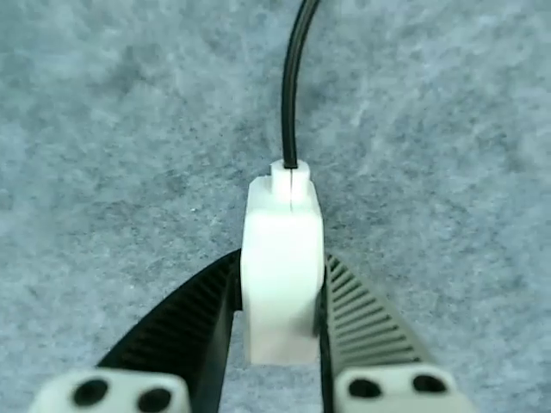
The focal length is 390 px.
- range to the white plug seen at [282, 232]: 0.098 m.
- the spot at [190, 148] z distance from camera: 0.105 m.
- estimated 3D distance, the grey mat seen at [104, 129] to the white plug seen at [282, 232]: 0.054 m.
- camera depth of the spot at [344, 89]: 0.096 m.
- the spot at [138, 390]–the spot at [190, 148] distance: 0.060 m.
